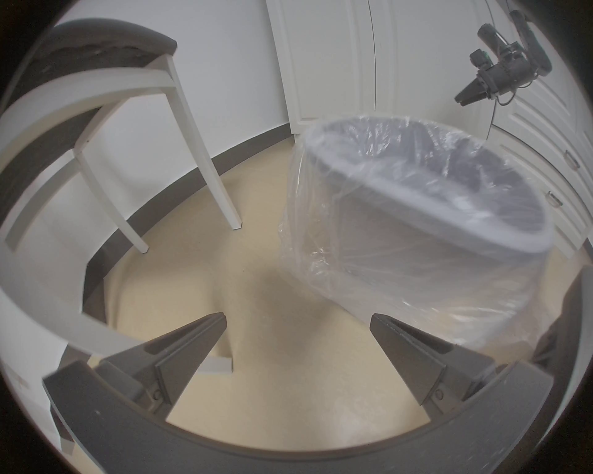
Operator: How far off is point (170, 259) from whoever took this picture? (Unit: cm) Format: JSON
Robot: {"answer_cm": 38.1}
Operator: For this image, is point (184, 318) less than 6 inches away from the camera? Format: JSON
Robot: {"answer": false}
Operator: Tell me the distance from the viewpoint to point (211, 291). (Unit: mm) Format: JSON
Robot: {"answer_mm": 302}
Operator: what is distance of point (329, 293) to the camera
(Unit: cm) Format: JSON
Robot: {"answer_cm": 26.7}
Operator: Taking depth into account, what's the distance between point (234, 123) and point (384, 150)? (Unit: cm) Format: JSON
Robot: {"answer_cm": 75.8}
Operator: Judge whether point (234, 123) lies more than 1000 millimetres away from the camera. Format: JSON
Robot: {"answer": false}
